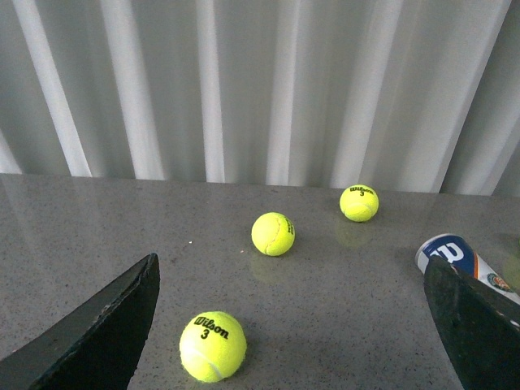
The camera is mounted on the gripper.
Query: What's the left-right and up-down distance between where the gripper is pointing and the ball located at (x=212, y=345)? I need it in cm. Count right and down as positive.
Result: -5.4, +20.9
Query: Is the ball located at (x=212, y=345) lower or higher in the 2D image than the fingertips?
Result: lower
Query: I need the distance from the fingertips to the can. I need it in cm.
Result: 38.3
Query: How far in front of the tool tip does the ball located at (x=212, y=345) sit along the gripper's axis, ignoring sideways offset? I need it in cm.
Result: 12.2
